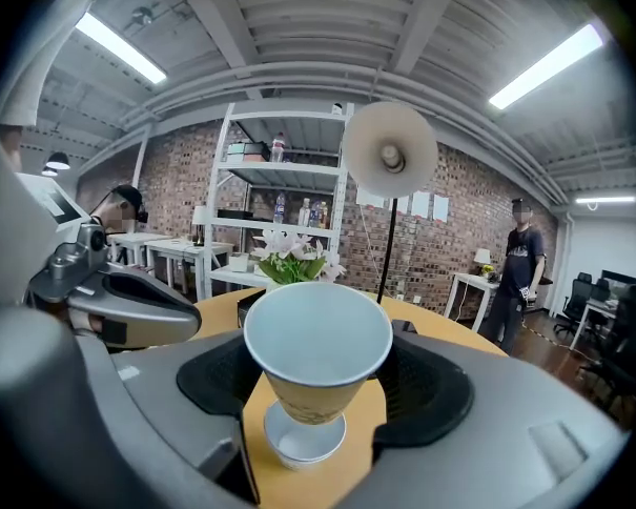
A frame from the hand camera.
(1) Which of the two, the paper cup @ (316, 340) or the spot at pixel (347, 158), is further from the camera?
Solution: The spot at pixel (347, 158)
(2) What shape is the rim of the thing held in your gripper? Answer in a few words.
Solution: Round, like a circle
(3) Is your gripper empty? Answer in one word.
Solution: No
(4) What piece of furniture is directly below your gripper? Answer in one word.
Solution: Table
